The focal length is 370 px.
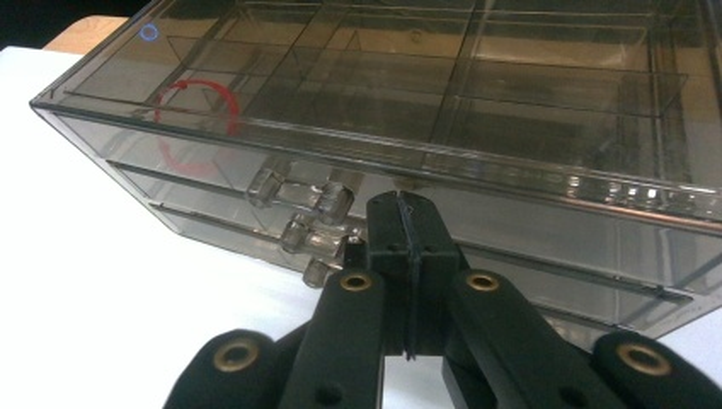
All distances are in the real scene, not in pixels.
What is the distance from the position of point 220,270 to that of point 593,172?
0.187 m

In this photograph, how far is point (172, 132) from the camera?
123 millimetres

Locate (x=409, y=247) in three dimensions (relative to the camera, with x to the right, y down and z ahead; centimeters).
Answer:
(1.1, 0.9, 8.0)

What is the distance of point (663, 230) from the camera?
0.083 metres

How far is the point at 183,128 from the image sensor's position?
123 mm

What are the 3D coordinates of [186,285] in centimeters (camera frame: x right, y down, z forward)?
(-9.8, 4.5, 20.9)

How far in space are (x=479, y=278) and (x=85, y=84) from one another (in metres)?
0.167

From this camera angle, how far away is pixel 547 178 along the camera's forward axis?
0.291 feet

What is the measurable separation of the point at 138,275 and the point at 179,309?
39mm

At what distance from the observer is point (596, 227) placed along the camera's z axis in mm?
91

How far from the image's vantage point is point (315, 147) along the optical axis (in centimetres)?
10.8

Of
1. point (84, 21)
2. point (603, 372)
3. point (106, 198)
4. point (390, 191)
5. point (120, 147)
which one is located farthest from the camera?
point (84, 21)

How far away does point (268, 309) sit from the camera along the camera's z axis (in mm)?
192

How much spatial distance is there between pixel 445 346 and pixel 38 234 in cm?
29.1

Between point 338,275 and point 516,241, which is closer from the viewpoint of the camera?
point 338,275

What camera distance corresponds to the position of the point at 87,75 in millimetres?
150

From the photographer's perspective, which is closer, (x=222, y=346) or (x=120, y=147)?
(x=222, y=346)
